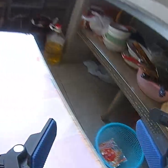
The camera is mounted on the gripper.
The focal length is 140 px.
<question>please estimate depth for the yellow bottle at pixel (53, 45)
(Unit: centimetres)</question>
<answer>106.7</answer>
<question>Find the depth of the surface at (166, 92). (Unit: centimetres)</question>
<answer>52.7</answer>
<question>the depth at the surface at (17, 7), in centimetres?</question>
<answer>113.2</answer>
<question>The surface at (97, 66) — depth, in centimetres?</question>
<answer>126.4</answer>
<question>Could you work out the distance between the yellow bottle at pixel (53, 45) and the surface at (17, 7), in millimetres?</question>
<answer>638</answer>
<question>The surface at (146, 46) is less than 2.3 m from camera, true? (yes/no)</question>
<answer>yes</answer>
